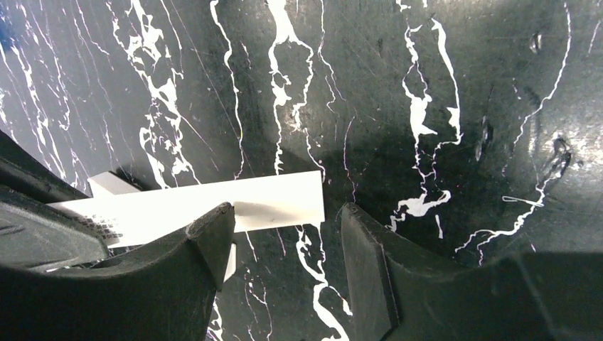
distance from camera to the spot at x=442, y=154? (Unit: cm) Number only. 11.8
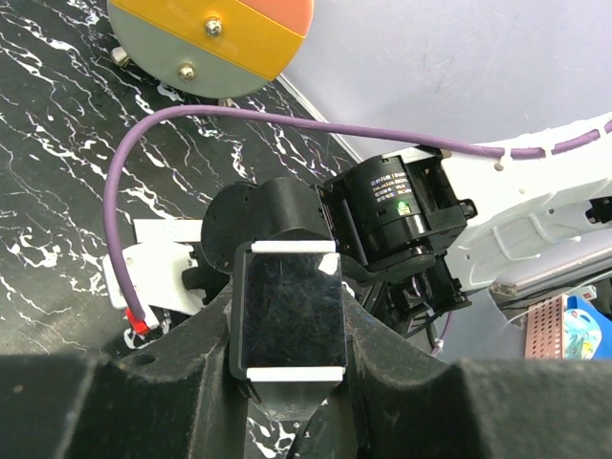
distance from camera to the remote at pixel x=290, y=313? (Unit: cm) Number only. 8.3
